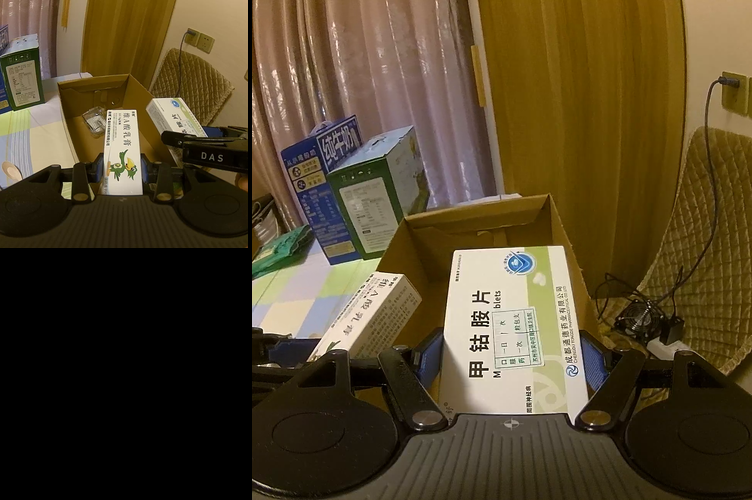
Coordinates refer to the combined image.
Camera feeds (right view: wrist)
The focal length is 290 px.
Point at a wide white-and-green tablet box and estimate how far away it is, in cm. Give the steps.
Pixel: (512, 327)
Endpoints: (444, 331), (578, 334)
Size in the image = sqrt((578 - 444)^2 + (334 - 331)^2) = 134 px
Physical size: about 6.3 cm
Distance from the camera = focal length * physical size / size in the image = 290 * 6.3 / 134 = 13.6 cm
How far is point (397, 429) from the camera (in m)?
0.053
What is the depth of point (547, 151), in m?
0.633
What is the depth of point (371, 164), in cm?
43.2
